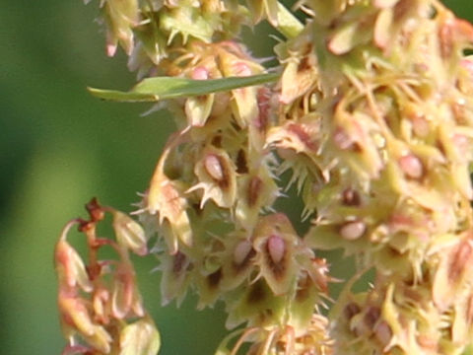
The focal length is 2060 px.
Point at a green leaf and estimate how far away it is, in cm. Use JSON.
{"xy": [180, 87], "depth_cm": 13.2}
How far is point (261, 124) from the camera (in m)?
0.13
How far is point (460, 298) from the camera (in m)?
0.12
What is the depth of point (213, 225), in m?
0.14
